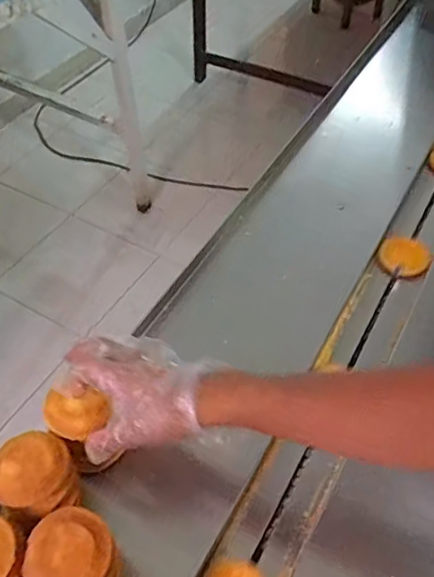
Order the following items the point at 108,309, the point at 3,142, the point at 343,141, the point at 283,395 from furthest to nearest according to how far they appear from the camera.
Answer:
1. the point at 3,142
2. the point at 108,309
3. the point at 343,141
4. the point at 283,395

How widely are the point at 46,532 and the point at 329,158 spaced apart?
2.459 ft

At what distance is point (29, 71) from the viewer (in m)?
2.051

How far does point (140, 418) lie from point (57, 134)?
6.336 ft

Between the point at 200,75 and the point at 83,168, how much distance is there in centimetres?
73.4

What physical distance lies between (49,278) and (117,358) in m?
1.305

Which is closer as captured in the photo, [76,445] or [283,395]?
[283,395]

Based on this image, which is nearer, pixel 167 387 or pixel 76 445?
pixel 167 387

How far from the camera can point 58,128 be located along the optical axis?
2166 mm

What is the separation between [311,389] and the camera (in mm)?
442

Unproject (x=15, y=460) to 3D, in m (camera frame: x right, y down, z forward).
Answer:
(-0.185, 0.158, 0.506)

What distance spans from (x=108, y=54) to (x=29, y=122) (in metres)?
0.850

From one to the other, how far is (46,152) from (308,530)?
1.888 meters

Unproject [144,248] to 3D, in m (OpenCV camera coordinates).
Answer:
(-0.248, -0.136, 1.860)

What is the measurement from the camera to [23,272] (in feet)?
5.772

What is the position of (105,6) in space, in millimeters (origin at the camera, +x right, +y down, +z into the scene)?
(-282, -714, 1362)

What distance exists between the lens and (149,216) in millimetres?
1956

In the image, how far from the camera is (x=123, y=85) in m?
1.577

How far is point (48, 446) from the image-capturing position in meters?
0.514

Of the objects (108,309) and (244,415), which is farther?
(108,309)

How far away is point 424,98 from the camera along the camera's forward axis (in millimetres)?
1353

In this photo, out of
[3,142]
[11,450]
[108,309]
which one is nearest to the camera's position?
[11,450]

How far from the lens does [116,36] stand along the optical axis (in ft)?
4.711
